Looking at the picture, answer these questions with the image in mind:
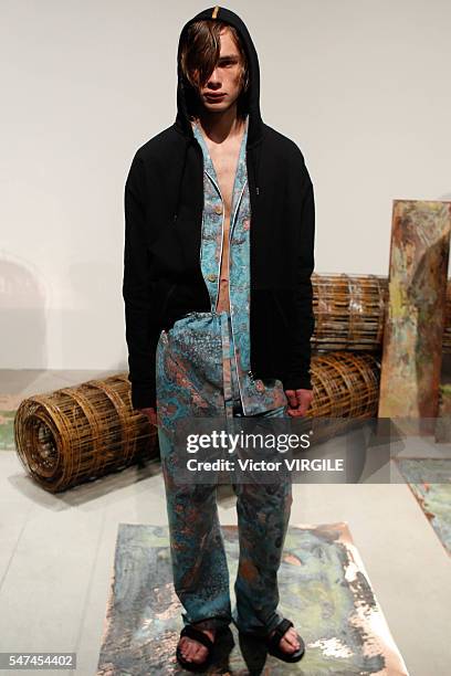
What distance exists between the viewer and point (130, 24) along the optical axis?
4523 mm

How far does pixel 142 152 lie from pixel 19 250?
2810 millimetres

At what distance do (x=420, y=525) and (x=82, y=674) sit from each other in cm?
156

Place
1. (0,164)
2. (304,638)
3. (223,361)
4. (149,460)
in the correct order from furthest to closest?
(0,164), (149,460), (304,638), (223,361)

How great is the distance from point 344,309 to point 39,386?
5.70 ft

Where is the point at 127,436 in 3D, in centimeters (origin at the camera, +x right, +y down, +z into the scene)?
(-42, 43, 374)

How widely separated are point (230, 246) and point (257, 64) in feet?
1.54

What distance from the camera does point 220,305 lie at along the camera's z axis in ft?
7.54

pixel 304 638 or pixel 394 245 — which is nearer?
pixel 304 638

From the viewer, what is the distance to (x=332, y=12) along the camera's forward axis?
4531 mm

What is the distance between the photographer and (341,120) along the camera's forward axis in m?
4.72

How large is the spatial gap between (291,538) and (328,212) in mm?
2160

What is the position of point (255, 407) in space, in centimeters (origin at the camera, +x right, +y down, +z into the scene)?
(8, 19, 233)

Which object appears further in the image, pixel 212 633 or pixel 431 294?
pixel 431 294

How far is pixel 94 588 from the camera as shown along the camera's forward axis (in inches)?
118

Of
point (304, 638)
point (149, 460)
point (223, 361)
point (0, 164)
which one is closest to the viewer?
point (223, 361)

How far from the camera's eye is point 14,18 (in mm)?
4539

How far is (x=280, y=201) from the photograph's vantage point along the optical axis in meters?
2.30

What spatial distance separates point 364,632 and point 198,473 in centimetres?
82

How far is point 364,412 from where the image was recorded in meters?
4.25

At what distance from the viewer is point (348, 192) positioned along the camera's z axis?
4.83 metres

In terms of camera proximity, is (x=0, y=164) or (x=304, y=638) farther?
(x=0, y=164)

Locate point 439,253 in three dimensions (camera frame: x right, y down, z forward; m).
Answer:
(1.01, -0.40, 4.08)
